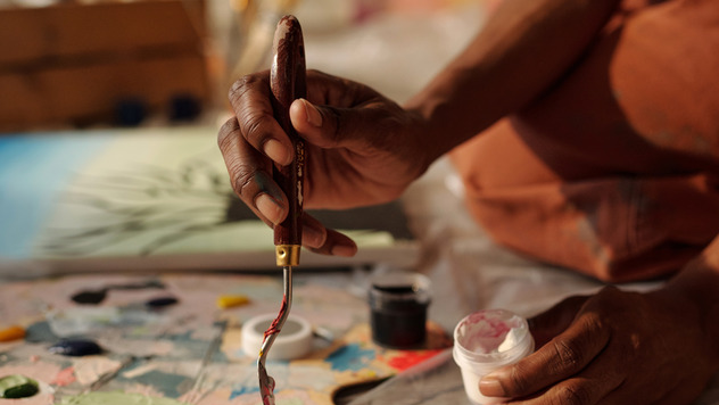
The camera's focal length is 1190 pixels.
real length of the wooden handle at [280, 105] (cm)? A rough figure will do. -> 11 cm
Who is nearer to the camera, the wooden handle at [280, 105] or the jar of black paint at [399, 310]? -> the wooden handle
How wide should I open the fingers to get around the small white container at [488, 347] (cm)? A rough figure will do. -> 3 cm
